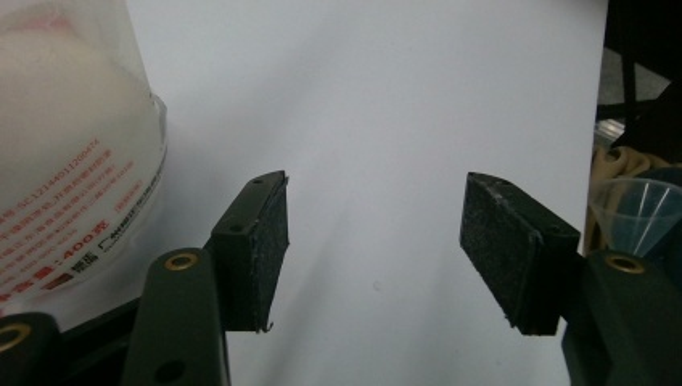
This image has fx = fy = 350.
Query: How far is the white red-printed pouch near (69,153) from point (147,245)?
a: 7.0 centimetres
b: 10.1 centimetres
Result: a: 7.0 centimetres
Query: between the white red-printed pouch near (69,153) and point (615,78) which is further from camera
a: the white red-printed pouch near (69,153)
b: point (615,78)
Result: b: point (615,78)
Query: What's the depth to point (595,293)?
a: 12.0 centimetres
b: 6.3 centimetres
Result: b: 6.3 centimetres
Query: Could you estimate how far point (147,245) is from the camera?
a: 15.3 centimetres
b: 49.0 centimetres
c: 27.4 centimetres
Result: a: 15.3 centimetres
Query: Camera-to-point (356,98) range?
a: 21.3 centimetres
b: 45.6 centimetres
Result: a: 21.3 centimetres
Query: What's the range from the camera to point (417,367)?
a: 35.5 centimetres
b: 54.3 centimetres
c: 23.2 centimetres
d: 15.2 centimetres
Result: d: 15.2 centimetres
